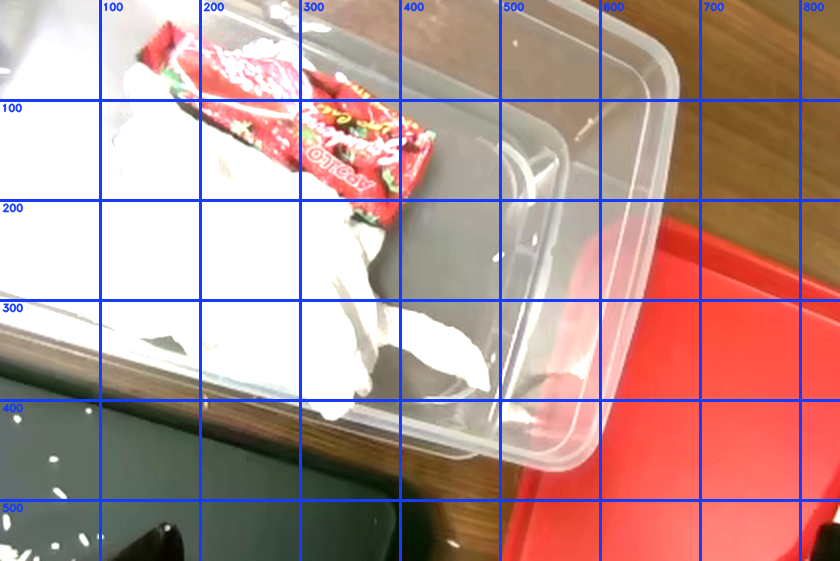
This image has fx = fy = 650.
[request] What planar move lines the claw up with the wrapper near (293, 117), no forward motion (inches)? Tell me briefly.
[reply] It needs 3.9 inches left and 1.1 inches up.
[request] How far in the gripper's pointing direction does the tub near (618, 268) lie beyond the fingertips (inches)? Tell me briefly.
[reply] The tub near (618, 268) is 6.7 inches ahead.
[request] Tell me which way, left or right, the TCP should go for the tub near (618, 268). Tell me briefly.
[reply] Confirmed: right.
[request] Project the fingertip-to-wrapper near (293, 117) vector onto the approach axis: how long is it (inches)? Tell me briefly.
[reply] 9.7 inches ahead.
